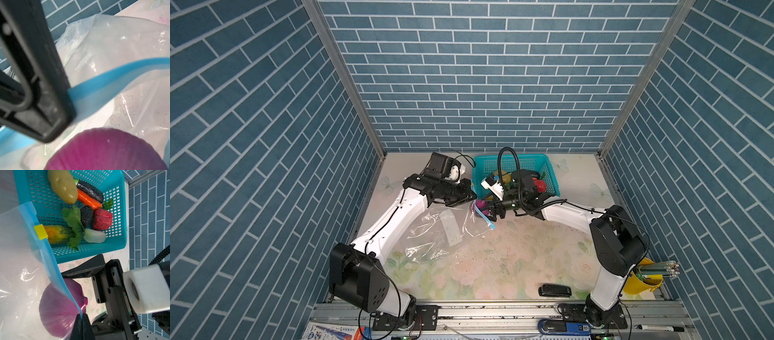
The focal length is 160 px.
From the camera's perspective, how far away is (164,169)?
7.2 cm

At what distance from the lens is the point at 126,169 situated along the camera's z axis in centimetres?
6.7

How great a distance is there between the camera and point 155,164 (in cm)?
7.0

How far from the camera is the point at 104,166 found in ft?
0.23

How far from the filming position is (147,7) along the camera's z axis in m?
0.46

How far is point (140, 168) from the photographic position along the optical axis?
0.07 m

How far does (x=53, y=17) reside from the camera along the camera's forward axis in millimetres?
566

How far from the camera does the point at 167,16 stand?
0.39 m
